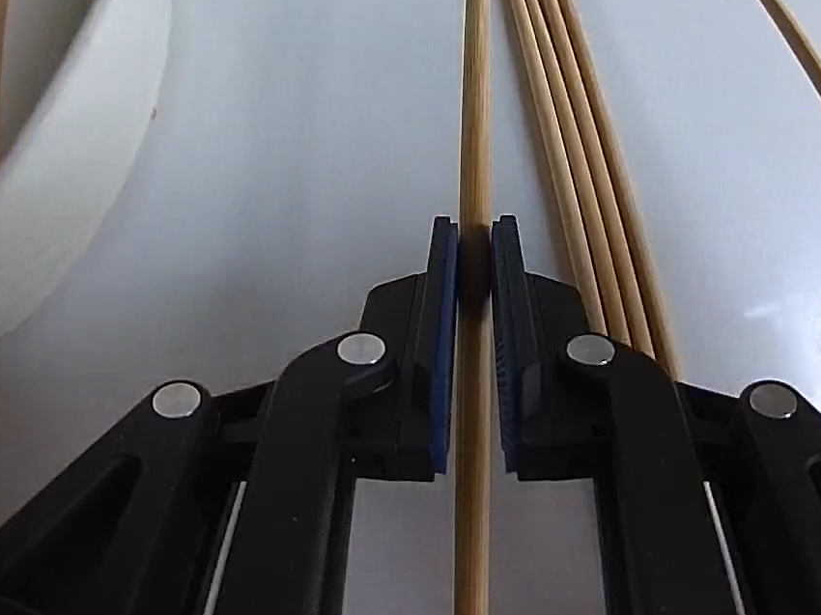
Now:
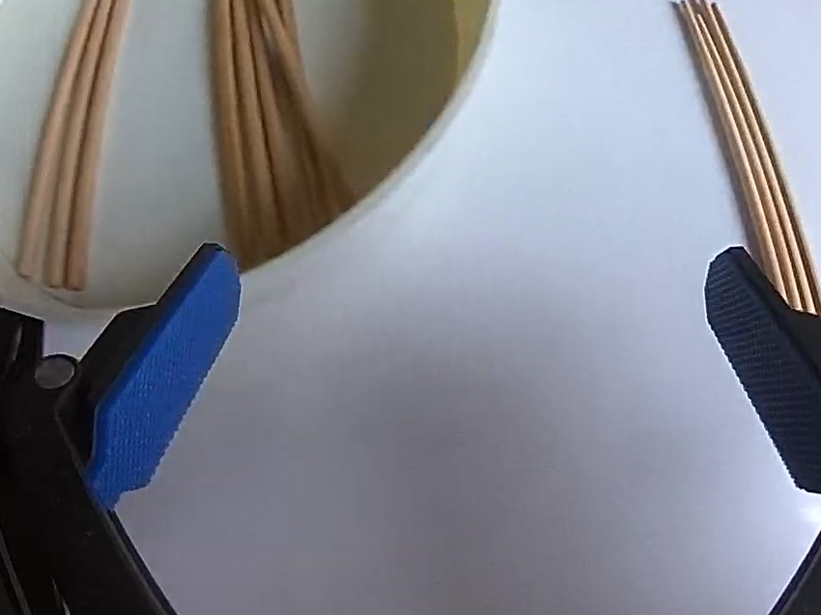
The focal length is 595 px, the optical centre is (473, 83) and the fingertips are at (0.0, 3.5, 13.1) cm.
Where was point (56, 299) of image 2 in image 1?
out of view
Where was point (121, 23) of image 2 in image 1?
out of view
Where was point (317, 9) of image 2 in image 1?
[37, 9]
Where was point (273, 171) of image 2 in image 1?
out of view
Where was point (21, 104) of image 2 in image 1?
out of view
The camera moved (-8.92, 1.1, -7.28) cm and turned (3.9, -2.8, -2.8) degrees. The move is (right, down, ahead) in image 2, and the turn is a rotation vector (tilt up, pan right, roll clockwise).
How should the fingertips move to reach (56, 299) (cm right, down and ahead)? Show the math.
In image 1: out of view, so can't triangulate
Depth ≈ 17.5 cm
Right of the camera ≈ -15.9 cm
Down from the camera ≈ 8.3 cm
Offset = (right, down, depth) - fingertips = (-15.9, 8.3, 17.5) - (0.0, 3.5, 13.1) = (-15.9, 4.8, 4.4) cm
Between the fingers? no
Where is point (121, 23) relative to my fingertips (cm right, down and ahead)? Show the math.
In image 1: out of view, so can't triangulate
Depth ≈ 25.1 cm
Right of the camera ≈ -17.1 cm
Down from the camera ≈ -2.9 cm
Offset = (right, down, depth) - fingertips = (-17.1, -2.9, 25.1) - (0.0, 3.5, 13.1) = (-17.1, -6.4, 12.0) cm
Between the fingers? no
